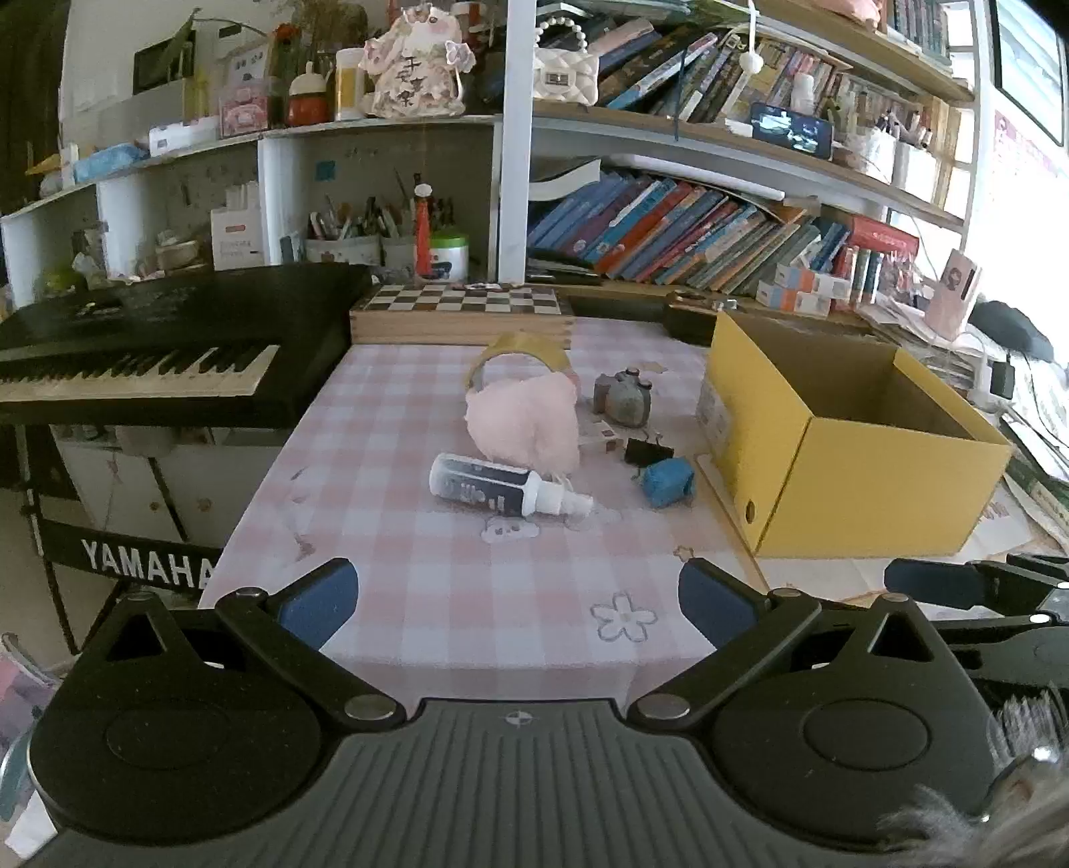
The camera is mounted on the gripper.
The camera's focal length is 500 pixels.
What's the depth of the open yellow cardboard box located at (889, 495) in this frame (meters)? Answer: Somewhere near 0.287 m.
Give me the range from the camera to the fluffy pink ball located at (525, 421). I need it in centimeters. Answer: 36.4 cm.
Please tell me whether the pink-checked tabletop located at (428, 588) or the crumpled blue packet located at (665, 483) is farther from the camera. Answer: The crumpled blue packet lies farther out.
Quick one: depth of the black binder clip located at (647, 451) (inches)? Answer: 16.4 in or so.
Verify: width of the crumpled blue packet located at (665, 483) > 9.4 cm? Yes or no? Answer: No
